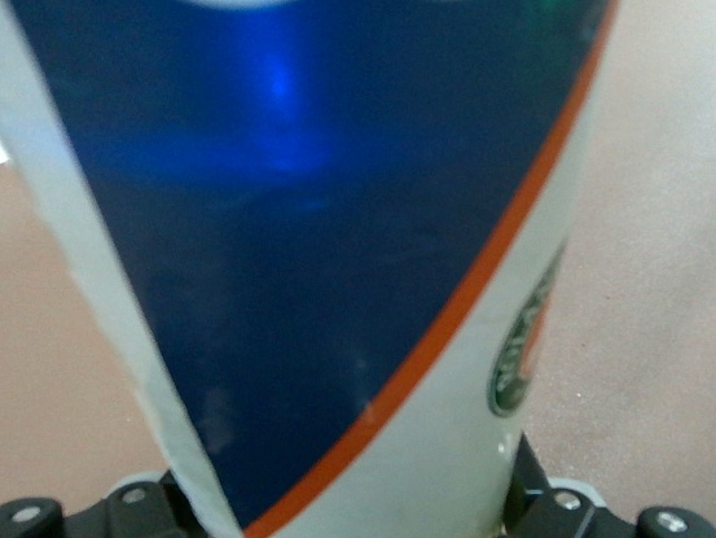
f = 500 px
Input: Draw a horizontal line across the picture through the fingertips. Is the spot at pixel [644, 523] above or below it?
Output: below
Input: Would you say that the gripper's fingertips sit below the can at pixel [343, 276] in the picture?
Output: yep
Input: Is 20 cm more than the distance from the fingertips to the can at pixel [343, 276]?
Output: yep
